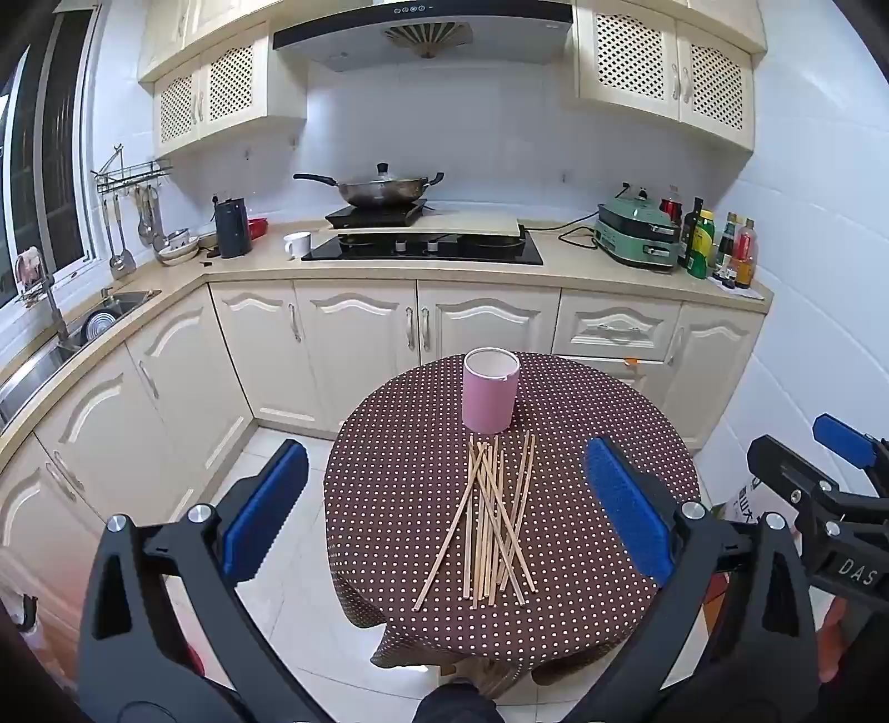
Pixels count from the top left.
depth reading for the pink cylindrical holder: 46.6 cm.
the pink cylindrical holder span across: 7.6 cm.
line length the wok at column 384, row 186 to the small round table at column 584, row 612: 110.9 cm.
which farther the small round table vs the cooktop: The cooktop.
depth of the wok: 97.6 cm.
